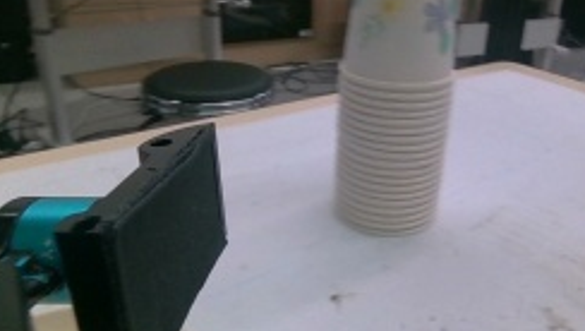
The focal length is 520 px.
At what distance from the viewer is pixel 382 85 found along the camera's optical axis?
0.290 metres

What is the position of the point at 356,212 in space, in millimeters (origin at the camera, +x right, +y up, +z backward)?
(42, -30, -332)

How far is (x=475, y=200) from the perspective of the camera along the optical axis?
36.8cm

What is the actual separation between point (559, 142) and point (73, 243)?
487 mm

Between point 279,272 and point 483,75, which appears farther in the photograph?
point 483,75

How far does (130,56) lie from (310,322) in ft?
5.871

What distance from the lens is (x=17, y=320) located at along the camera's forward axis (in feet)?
0.201

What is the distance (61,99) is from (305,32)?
4.976 ft

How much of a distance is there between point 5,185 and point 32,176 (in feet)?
0.059

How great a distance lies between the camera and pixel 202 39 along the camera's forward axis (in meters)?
2.017

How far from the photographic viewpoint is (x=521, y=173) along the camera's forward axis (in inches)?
16.02

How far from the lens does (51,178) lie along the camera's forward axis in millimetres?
405

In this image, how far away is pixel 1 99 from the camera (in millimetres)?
2344

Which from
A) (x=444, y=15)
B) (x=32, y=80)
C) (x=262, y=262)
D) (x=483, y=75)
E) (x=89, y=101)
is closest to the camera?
(x=444, y=15)

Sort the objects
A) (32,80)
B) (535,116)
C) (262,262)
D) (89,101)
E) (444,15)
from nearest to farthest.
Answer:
(444,15), (262,262), (535,116), (89,101), (32,80)

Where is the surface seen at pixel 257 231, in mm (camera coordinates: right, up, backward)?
(-20, -41, -338)

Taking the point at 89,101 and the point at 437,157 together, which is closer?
the point at 437,157

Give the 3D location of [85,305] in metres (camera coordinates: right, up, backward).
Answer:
(-0.026, -0.018, -0.071)

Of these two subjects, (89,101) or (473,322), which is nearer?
(473,322)

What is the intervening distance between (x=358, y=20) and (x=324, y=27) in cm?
276.3

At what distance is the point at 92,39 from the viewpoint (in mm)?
1797

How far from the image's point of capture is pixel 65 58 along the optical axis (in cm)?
176.0

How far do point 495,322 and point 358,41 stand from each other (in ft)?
0.556
